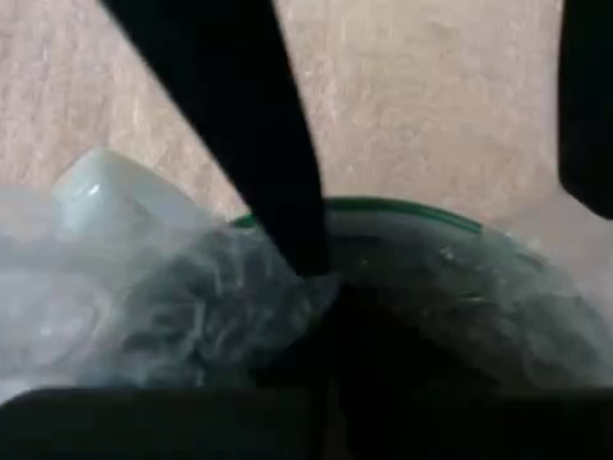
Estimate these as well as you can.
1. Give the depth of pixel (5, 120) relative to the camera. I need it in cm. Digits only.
15.1
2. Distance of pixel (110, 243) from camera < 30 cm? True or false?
true
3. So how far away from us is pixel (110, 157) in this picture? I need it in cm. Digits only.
14.8
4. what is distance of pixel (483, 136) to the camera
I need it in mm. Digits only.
150
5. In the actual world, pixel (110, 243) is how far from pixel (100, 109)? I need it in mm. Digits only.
52
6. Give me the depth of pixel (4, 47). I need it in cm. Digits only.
15.2
